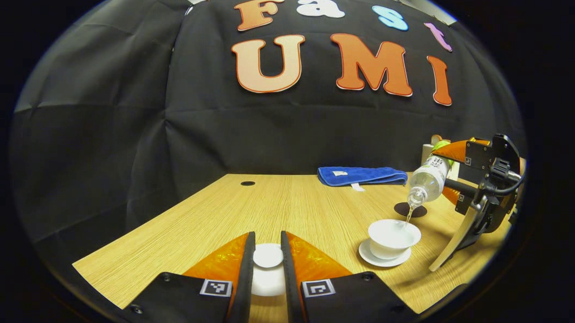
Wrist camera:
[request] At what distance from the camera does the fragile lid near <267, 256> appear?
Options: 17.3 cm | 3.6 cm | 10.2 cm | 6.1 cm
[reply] 10.2 cm
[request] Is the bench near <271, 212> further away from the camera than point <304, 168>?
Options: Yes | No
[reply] No
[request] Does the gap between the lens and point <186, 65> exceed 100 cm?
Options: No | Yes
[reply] No
